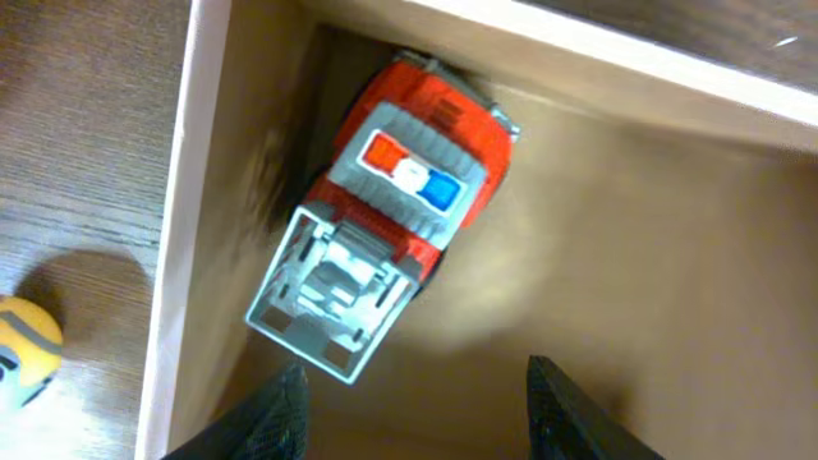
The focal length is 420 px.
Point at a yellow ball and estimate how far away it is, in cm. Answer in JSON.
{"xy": [30, 330], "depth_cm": 19.4}
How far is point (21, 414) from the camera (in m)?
0.238
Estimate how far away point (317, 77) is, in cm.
17.1
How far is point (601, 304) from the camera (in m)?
0.201
